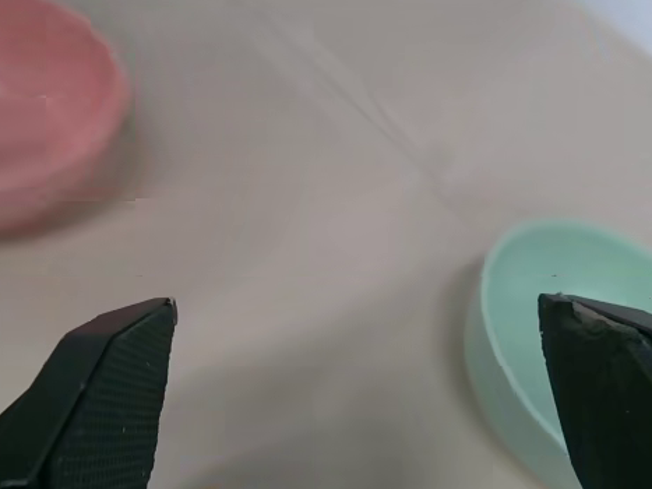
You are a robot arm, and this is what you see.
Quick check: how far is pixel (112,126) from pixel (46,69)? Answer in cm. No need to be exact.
around 7 centimeters
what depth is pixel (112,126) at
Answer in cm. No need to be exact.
around 25 centimeters
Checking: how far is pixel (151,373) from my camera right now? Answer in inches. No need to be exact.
around 3 inches
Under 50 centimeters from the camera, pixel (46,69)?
yes
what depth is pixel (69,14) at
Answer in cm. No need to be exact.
around 28 centimeters
